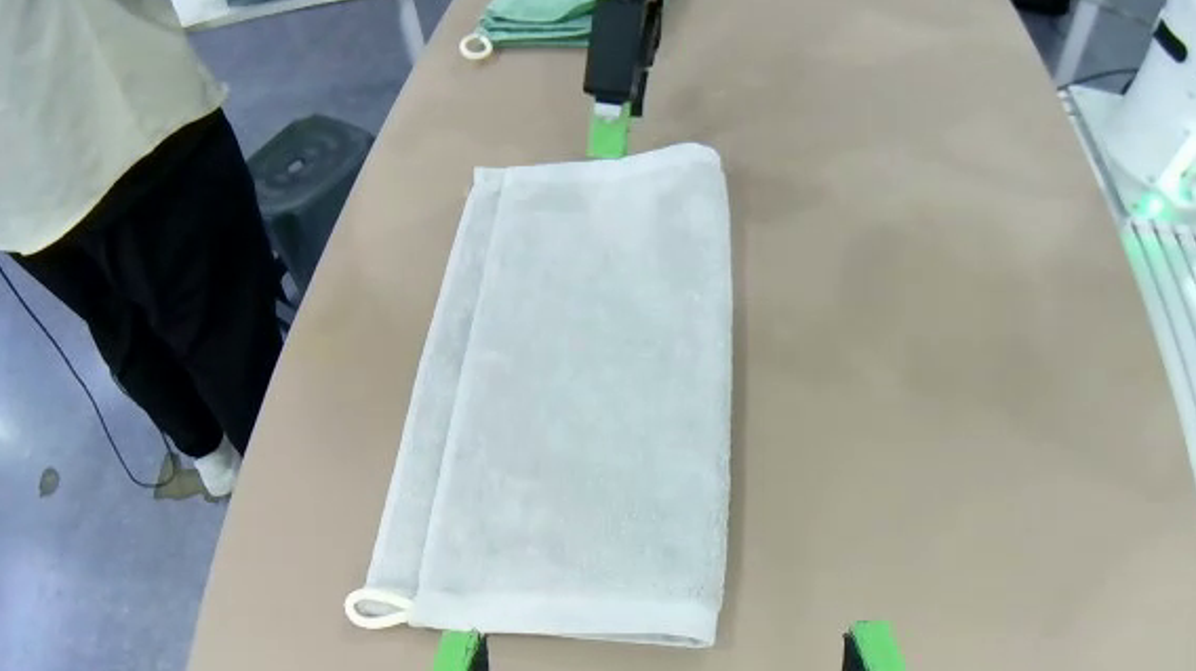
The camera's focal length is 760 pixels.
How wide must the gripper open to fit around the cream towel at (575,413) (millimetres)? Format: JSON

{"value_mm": 191}

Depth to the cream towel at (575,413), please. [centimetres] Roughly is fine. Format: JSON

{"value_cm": 43}

